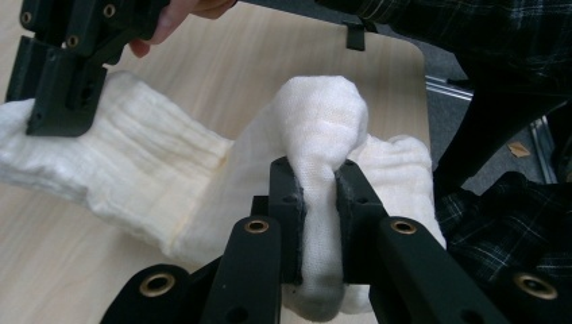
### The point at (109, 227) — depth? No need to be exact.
That's 21 cm.

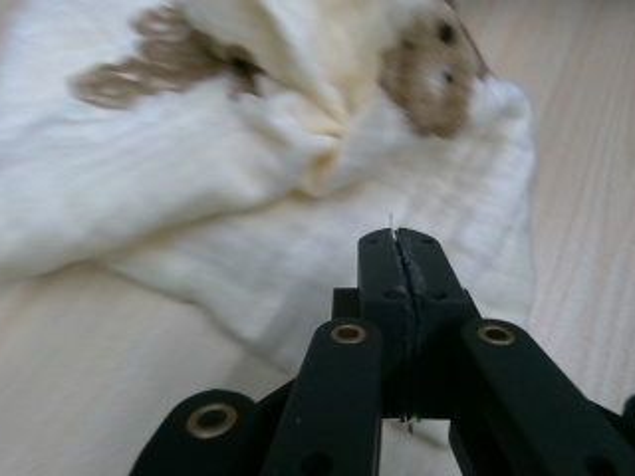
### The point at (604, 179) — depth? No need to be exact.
That's 16 cm.

